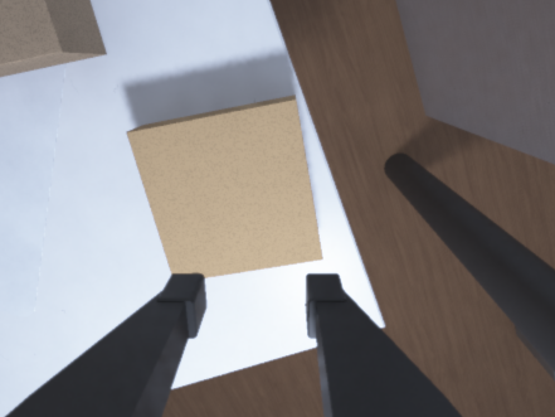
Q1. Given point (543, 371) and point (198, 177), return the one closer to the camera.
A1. Point (198, 177) is the nearer one.

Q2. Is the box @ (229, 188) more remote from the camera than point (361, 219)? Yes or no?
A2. no

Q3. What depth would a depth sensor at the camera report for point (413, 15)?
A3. I'd say 38.3 inches.

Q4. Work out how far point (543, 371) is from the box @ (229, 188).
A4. About 65.8 inches.

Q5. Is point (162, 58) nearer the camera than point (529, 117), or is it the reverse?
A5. Point (162, 58) is closer to the camera.

